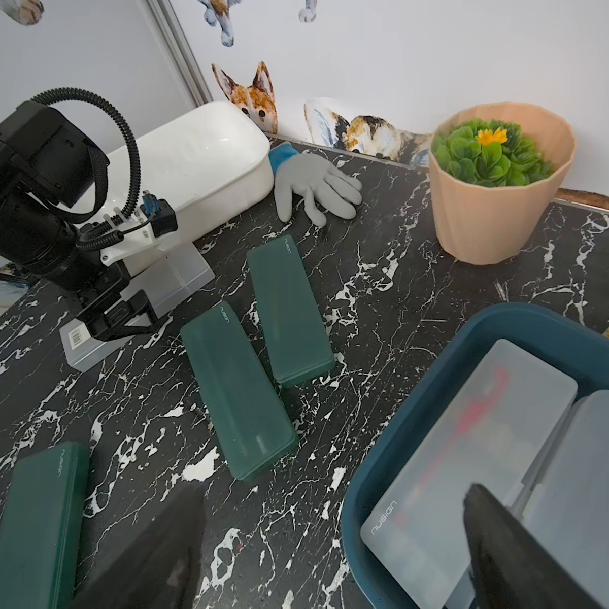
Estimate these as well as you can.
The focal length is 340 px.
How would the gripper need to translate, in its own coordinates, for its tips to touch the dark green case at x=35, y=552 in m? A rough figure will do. It needs 0.29 metres to the left, 0.25 metres down and 0.13 metres forward.
